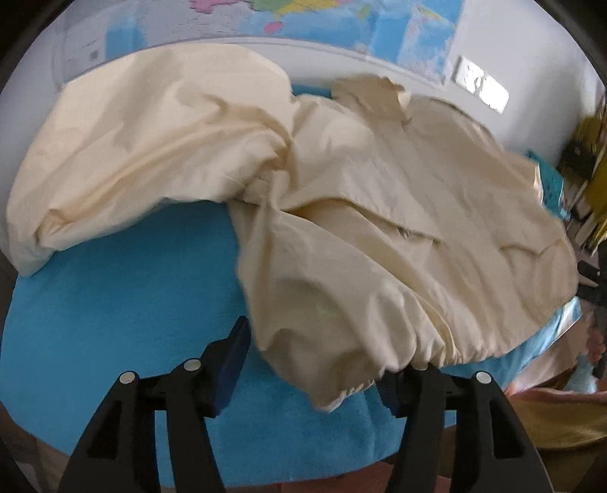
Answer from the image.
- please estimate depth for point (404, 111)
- 12.9 in
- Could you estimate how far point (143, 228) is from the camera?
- 6.0 in
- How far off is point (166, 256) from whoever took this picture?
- 5.6 in
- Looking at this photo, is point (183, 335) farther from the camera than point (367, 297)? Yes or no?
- yes
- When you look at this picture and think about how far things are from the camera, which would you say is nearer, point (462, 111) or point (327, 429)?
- point (327, 429)
